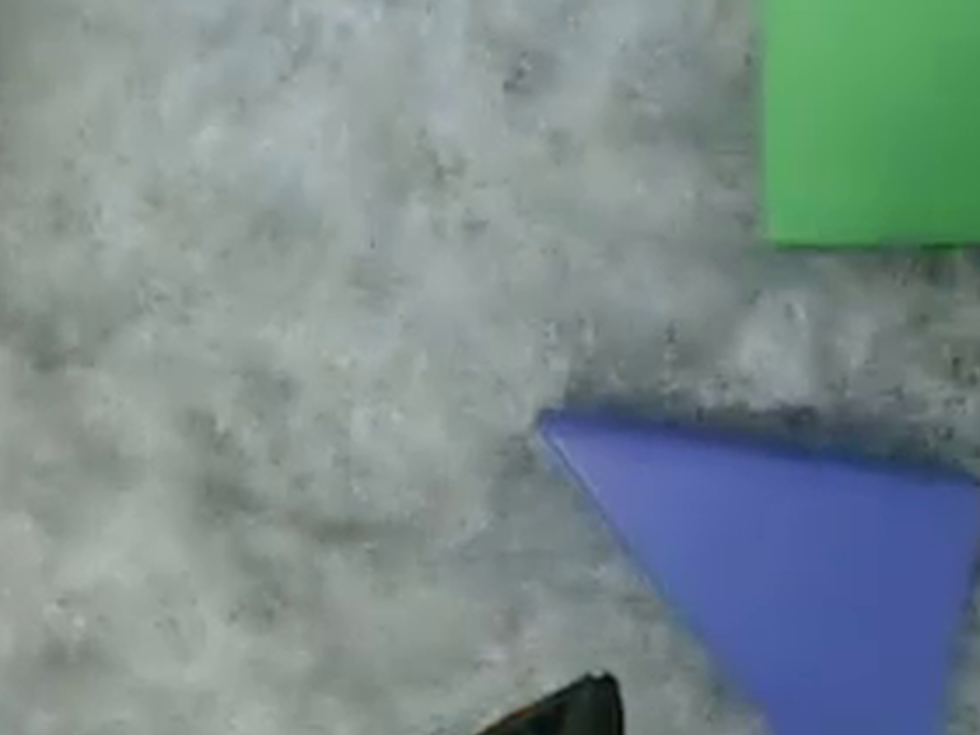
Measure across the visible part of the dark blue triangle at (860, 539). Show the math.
Physical span ≈ 3.4 cm
Opposite edges: (709, 656), (953, 468)
Span in the image = √((953 − 709)² + (656 − 468)²) = 308 px
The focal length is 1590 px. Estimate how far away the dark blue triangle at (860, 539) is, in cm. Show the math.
Depth = focal length × physical span ÷ span in the image = 1590 × 3.4 ÷ 308 = 17.6 cm
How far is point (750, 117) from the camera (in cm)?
16.5
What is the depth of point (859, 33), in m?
0.155
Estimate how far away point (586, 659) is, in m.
0.183
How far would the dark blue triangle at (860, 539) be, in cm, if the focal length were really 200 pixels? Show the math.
Depth = focal length × physical span ÷ span in the image = 200 × 3.4 ÷ 308 = 2.2 cm
